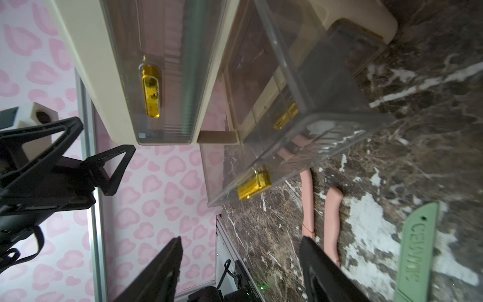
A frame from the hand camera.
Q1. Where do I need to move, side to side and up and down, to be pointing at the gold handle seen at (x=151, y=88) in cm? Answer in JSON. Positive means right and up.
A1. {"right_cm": -7.3, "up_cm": 6.9}

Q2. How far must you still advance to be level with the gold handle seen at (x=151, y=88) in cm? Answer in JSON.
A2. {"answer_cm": 8.2}

